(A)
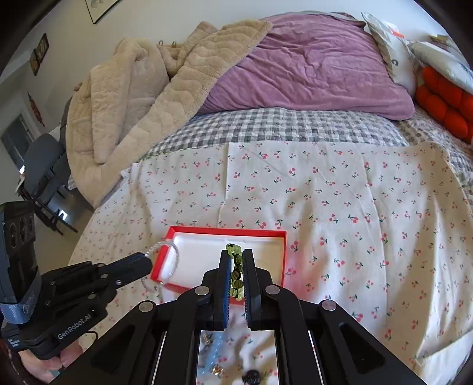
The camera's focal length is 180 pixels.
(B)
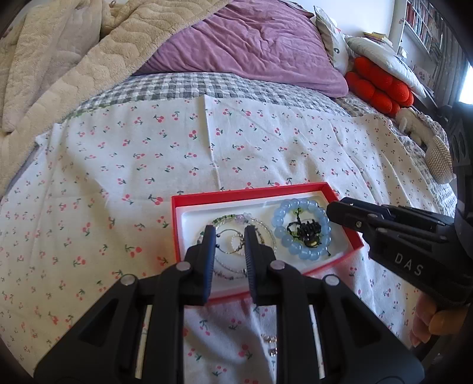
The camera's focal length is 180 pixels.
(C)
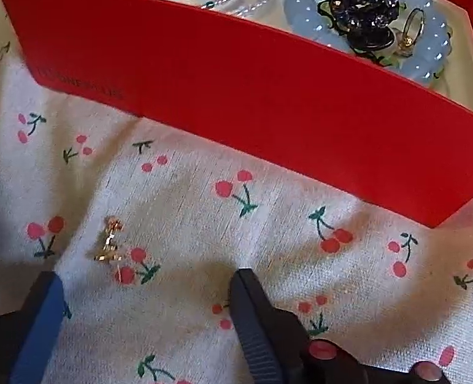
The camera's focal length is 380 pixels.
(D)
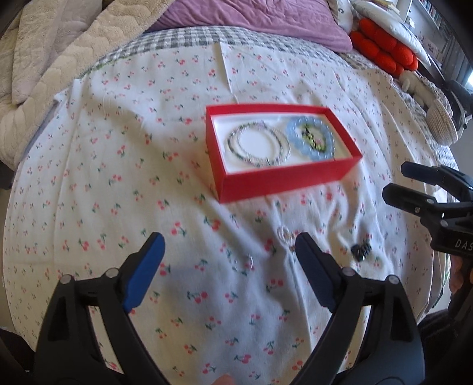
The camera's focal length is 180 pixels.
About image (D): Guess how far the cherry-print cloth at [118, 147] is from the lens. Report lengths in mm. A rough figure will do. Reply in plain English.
I'd say 206 millimeters.

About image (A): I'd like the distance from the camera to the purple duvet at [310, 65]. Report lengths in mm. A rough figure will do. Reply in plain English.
411 millimeters.

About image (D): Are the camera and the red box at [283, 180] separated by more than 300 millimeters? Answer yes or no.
no

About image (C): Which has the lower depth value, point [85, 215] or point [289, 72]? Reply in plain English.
Closer: point [289, 72]

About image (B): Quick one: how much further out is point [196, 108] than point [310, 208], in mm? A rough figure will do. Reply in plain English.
103 millimeters farther.

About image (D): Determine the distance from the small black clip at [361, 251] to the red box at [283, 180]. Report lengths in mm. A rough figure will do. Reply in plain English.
About 136 millimeters.

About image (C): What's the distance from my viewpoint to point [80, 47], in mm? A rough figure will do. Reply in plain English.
Its depth is about 114 millimeters.

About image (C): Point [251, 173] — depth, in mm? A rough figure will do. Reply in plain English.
130 millimeters.

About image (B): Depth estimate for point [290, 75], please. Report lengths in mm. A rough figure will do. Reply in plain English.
488 millimeters, roughly.

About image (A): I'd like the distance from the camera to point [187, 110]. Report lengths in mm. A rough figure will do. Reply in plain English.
521 millimeters or so.

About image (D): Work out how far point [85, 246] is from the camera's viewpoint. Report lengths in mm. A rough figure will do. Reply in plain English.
That's 152 millimeters.

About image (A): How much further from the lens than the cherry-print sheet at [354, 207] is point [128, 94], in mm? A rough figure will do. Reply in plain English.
My estimate is 296 millimeters.

